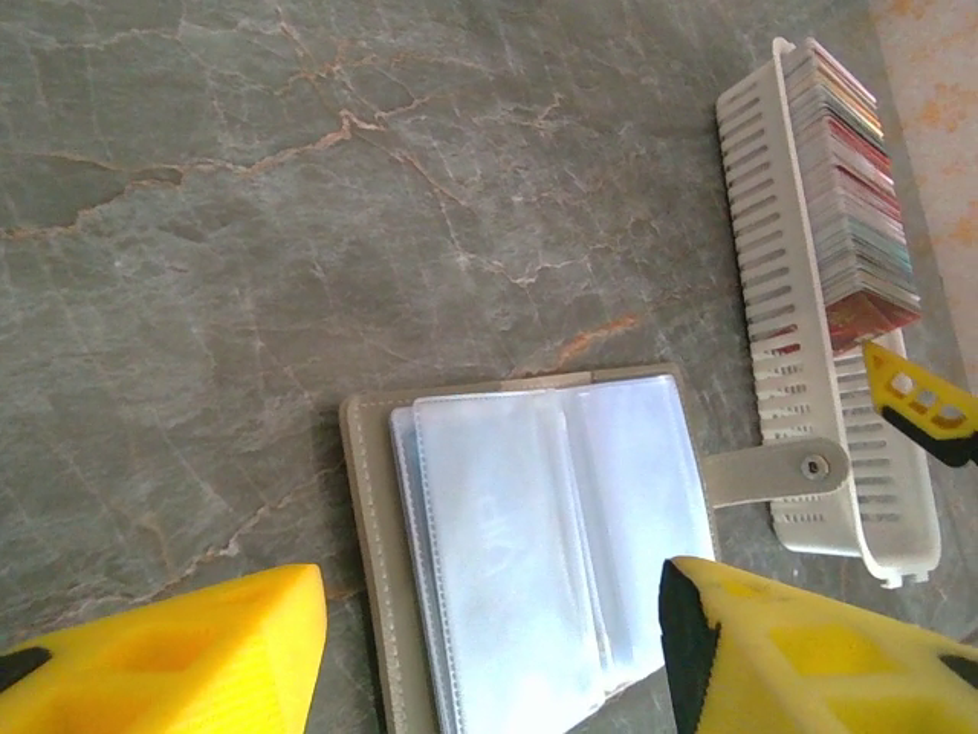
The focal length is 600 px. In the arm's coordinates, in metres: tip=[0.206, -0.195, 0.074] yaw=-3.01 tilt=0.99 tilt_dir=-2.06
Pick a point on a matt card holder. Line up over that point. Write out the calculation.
Matt card holder: at (362, 522)
Going straight down, the gripper lands at: (310, 579)
Offset right in the image ≈ 0.007 m
Offset up in the image ≈ 0.013 m
Image right, in the arm's axes = (cos(yaw), sin(yaw)) = (cos(-3.01), sin(-3.01)) = (-0.991, -0.131)
Image up, in the arm's axes = (-sin(yaw), cos(yaw)) = (0.131, -0.991)
Move = offset right · image right + offset up · image up = 0.007 · (-0.991, -0.131) + 0.013 · (0.131, -0.991) = (-0.005, -0.014) m
Target = tip + move = (0.206, -0.195) + (-0.005, -0.014) = (0.201, -0.209) m
Length of the move = √((-0.005)² + (-0.014)²) = 0.015 m
Lined up to begin with (within 0.02 m)? 0.015 < 0.02, so yes
